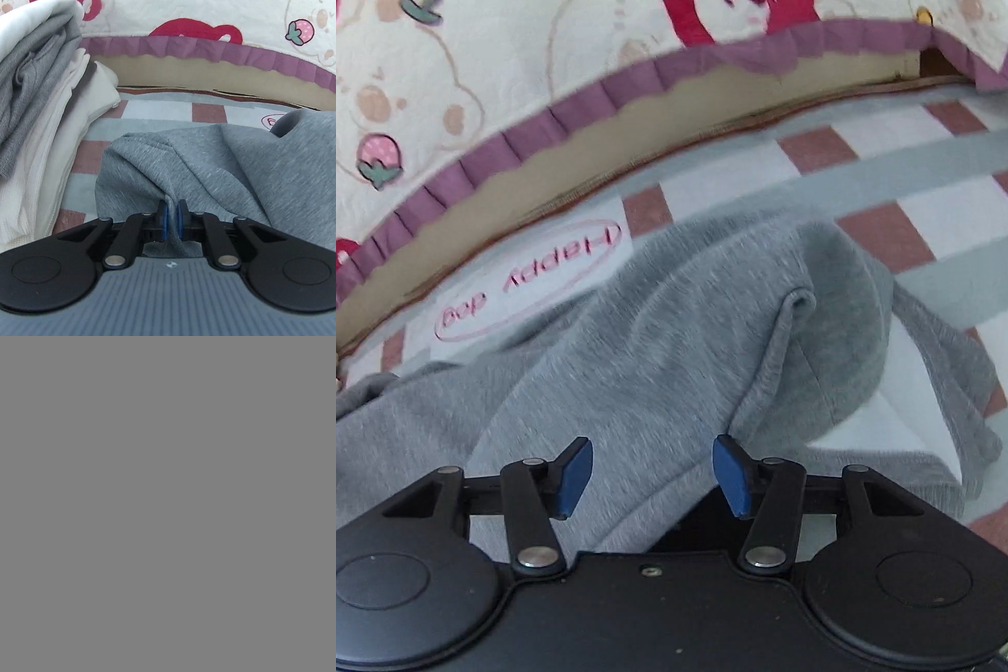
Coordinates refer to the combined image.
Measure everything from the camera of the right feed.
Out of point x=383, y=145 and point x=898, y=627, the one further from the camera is point x=383, y=145.
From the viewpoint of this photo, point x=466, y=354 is 36.7 centimetres away.
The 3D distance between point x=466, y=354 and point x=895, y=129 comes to 51.1 centimetres.
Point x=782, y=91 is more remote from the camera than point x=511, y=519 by 28.5 centimetres.
